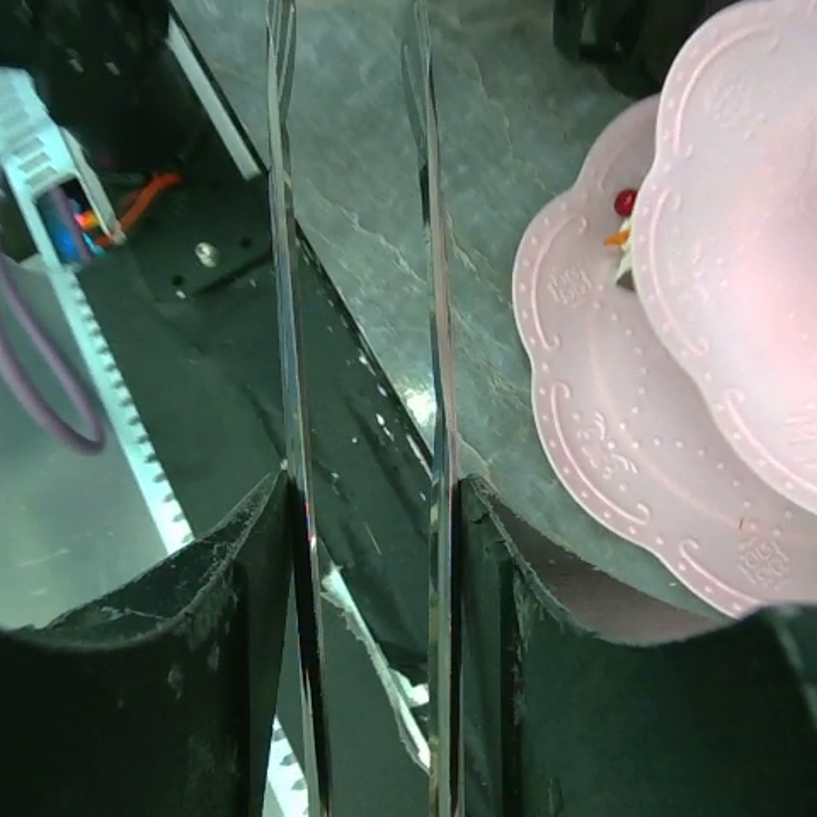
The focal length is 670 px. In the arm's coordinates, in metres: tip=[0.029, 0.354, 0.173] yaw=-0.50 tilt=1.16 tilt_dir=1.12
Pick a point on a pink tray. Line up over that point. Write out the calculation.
Pink tray: pixel (634, 443)
Spot straight below the gripper: (418, 544)
Error right in the picture ~ 0.100 m
Error up in the picture ~ 0.043 m
Picture right, in the arm's axes = (cos(yaw), sin(yaw)) = (cos(-0.50), sin(-0.50)) = (0.878, -0.479)
Picture up, in the arm's axes = (-sin(yaw), cos(yaw)) = (0.479, 0.878)
Move = error right * picture right + error up * picture up = 0.100 * (0.878, -0.479) + 0.043 * (0.479, 0.878) = (0.108, -0.010) m
Goal = tip + move = (0.029, 0.354) + (0.108, -0.010) = (0.137, 0.344) m
Distance to move = sqrt(0.108**2 + (-0.010)**2) = 0.108 m
Lined up to begin with (within 0.02 m)? 0.108 >= 0.02, so no
